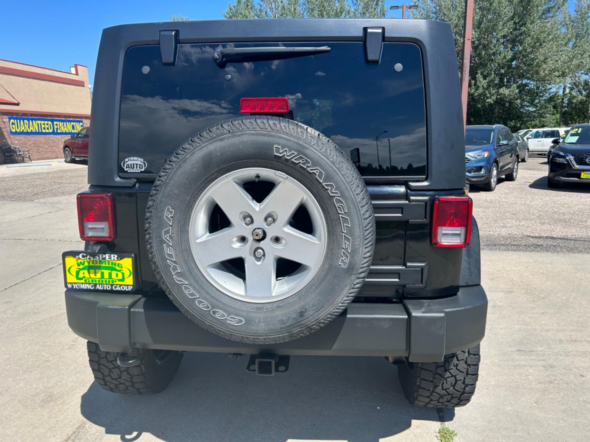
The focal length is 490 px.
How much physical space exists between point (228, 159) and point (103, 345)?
115 cm

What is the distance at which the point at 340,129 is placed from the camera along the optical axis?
229 centimetres

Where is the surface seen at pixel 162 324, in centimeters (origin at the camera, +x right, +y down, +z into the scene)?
(-63, 50, 232)

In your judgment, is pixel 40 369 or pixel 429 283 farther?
pixel 40 369

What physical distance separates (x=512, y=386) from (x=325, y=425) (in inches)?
52.1

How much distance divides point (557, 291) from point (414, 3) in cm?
2425

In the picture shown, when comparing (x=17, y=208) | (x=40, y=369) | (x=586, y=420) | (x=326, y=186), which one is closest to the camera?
(x=326, y=186)

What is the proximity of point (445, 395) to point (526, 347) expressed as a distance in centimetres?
140

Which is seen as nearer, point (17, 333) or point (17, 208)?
point (17, 333)

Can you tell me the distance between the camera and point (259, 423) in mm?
2770

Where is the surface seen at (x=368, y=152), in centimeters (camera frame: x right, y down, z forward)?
(35, -33, 230)

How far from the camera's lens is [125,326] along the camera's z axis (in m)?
2.33

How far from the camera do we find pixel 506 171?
12945mm

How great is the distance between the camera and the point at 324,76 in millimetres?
2285

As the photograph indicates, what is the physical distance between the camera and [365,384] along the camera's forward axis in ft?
10.5

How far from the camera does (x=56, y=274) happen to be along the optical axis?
551 centimetres

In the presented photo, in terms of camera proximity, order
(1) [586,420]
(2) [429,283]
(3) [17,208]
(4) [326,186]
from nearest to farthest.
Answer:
(4) [326,186]
(2) [429,283]
(1) [586,420]
(3) [17,208]

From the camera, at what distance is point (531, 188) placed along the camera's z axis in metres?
12.3

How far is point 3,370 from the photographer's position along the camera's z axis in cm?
338

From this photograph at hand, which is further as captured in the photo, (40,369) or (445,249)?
(40,369)

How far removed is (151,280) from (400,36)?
5.56 ft

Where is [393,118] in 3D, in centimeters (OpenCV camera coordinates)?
(46, -48, 229)

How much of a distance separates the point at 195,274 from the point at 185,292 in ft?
0.29
